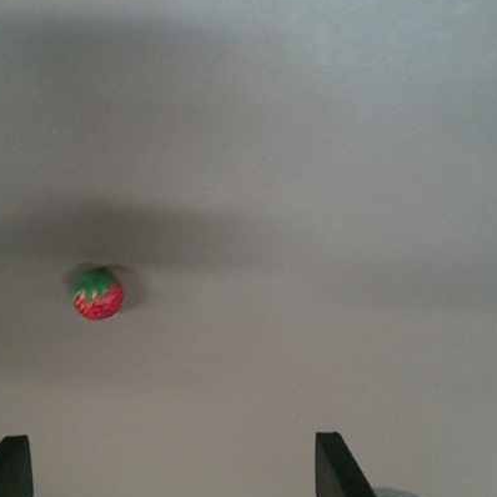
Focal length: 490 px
Do you need to move left to be aligned with the strawberry? (Y/N)
=> Y
How far must I push the gripper forward so the fingertips line up with the strawberry, in millimeters?
=> 140mm forward.
